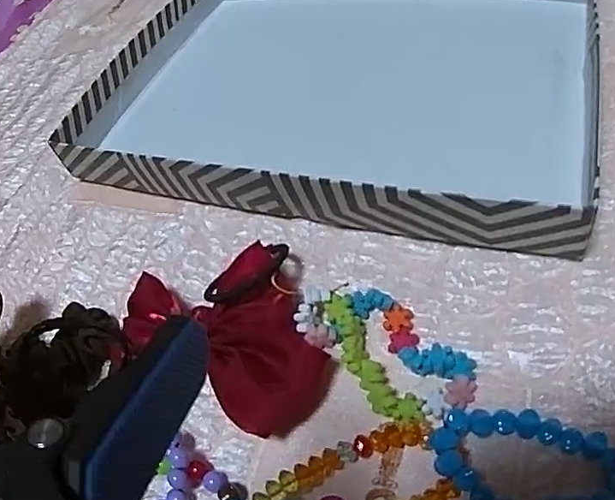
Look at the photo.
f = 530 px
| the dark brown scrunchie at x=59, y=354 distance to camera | 240 millimetres. |
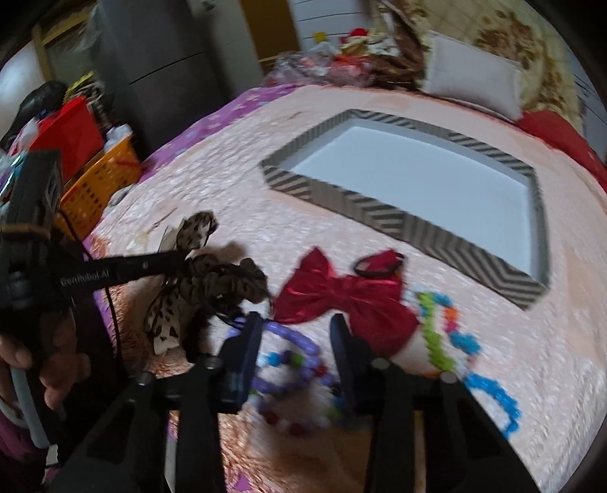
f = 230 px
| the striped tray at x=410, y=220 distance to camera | 168 millimetres. |
